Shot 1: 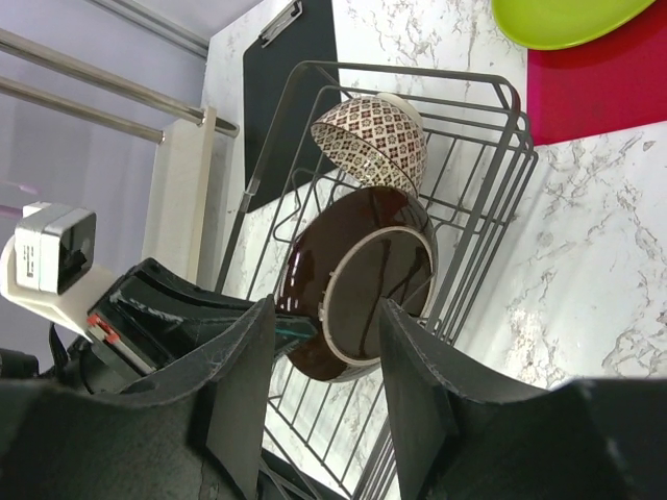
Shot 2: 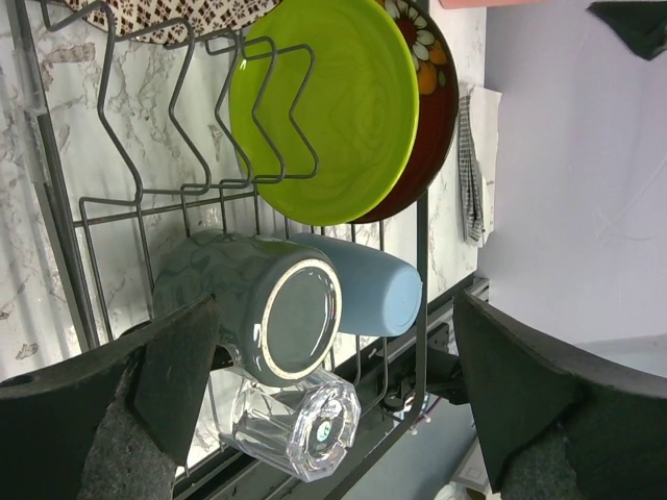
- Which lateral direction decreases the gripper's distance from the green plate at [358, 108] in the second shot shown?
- right
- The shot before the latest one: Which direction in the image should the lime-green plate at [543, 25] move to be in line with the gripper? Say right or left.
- left
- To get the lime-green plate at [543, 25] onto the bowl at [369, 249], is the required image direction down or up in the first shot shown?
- down
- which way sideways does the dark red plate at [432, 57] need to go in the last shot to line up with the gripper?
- left
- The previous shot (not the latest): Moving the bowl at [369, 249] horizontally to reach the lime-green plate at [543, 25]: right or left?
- right
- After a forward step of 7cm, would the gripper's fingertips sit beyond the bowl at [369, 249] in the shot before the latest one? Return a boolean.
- false
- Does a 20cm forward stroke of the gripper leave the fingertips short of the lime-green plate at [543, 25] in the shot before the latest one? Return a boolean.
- true
